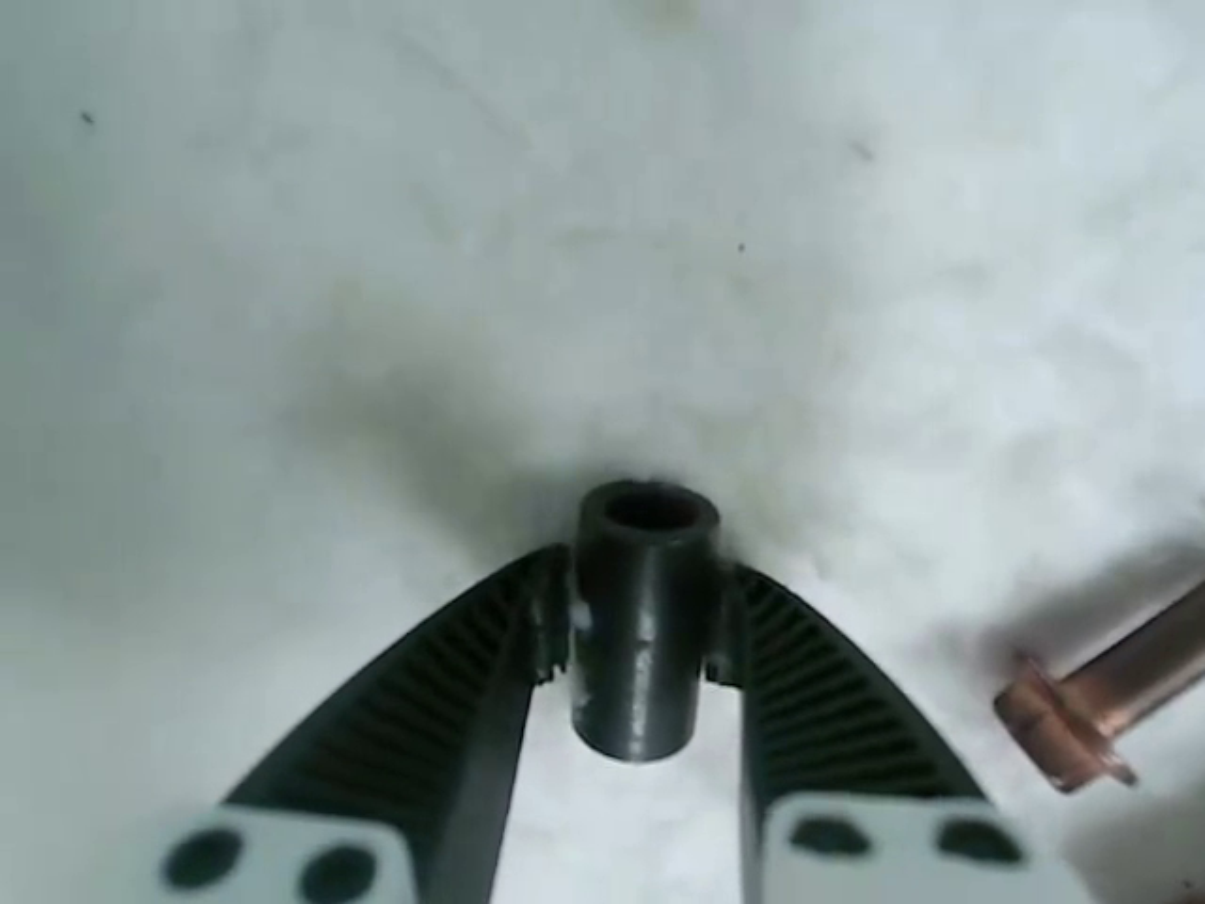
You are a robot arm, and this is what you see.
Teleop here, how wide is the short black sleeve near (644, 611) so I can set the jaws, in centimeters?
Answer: The short black sleeve near (644, 611): about 1.9 cm.
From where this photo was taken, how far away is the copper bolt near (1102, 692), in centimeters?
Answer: About 10.9 cm.
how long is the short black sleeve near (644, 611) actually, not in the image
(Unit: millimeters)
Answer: Looks like 39 mm.
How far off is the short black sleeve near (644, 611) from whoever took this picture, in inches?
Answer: Roughly 4.2 in.
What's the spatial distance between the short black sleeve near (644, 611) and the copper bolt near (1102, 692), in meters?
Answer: approx 0.059 m
